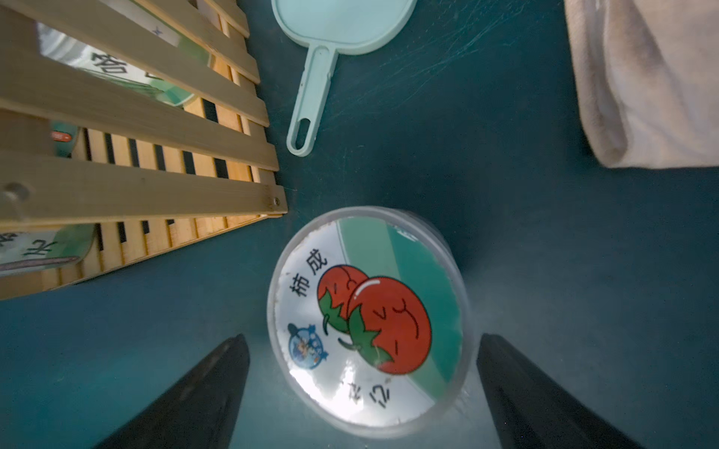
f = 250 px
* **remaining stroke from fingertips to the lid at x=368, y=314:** 9 mm
